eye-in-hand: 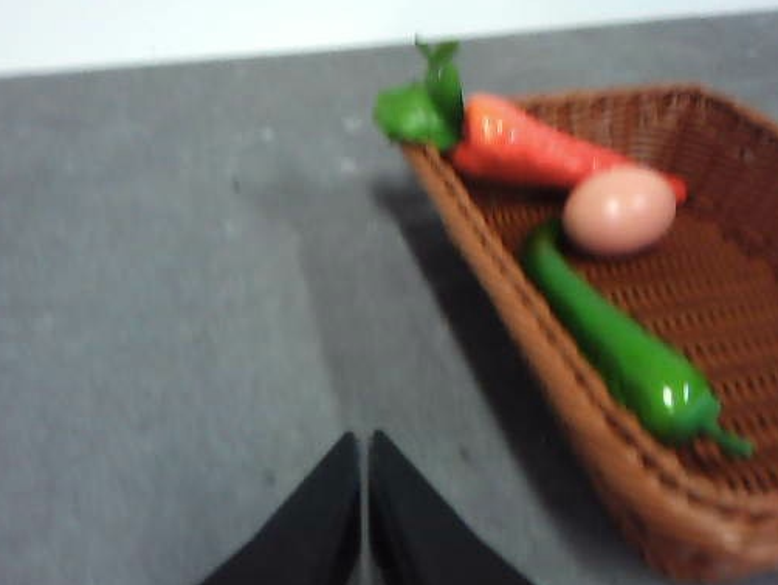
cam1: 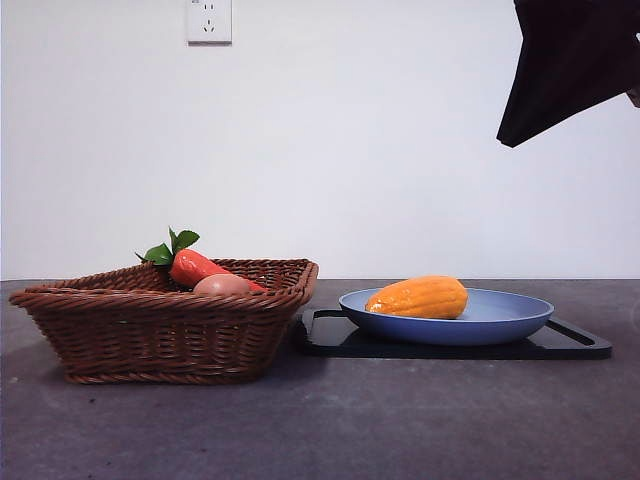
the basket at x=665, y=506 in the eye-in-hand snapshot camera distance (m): 0.179
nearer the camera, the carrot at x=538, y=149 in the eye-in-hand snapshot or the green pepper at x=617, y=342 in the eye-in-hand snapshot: green pepper
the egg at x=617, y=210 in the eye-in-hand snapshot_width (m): 0.055
